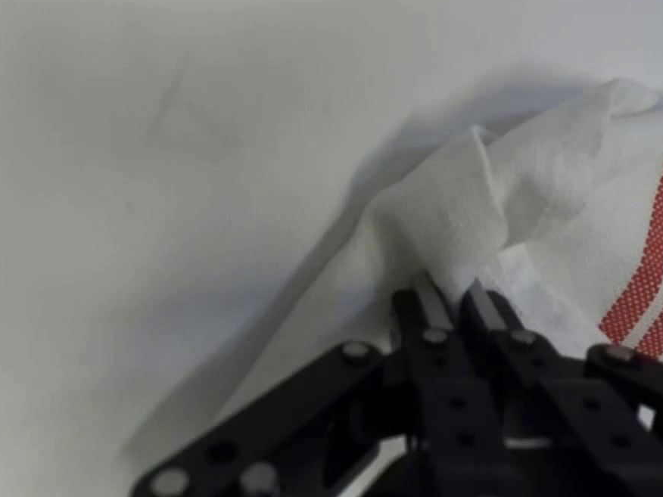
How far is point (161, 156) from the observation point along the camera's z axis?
16.1 centimetres

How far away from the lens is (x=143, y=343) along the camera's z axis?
0.575 ft

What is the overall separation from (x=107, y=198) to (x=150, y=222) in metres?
0.014

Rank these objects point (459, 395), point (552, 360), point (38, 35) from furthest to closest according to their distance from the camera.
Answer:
point (38, 35) → point (552, 360) → point (459, 395)

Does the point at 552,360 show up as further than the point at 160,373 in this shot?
No

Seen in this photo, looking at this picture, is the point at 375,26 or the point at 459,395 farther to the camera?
the point at 375,26

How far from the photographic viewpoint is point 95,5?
0.149m

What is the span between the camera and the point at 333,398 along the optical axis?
0.104 metres

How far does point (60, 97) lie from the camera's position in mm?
154

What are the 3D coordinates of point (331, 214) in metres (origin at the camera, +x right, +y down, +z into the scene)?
(0.000, -0.010, 0.170)

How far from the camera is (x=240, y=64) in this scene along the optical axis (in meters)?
0.156

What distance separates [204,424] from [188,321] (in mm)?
37

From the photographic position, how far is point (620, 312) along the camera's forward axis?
17.6cm

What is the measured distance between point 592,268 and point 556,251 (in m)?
0.014

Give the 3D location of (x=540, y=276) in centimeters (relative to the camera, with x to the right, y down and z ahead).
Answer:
(6.5, 0.9, 17.1)

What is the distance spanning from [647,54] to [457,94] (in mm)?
60

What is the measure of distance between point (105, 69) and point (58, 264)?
2.29 inches

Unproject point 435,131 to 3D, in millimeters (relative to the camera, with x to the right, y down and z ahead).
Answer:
(31, -35, 167)

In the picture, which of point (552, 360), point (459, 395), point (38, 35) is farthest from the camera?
point (38, 35)

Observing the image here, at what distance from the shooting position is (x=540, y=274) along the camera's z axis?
0.171 meters

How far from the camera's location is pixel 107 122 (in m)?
0.157

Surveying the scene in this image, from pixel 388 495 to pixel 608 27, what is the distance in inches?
5.88
